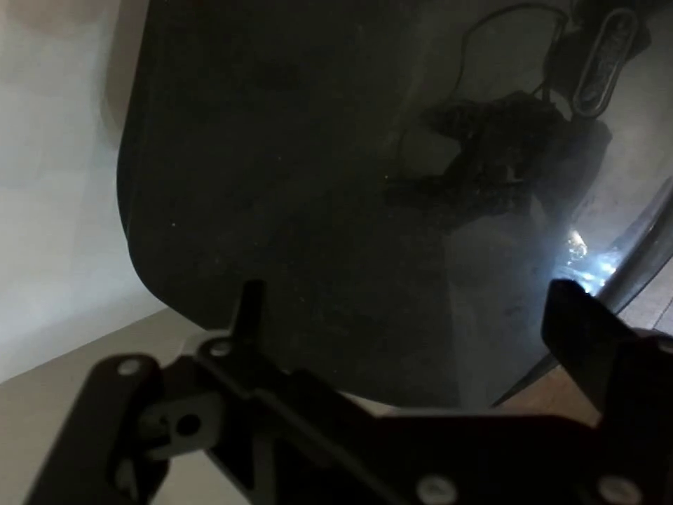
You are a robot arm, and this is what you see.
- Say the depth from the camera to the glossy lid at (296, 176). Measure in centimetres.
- 29.7 cm.
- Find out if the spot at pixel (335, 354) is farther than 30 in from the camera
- No.
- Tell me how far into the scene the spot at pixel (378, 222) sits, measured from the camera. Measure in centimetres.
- 29.8 cm.
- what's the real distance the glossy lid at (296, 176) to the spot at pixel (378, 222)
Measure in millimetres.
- 54 mm.
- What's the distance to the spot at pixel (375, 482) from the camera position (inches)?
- 2.8 in.
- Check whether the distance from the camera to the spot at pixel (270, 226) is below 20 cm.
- No.
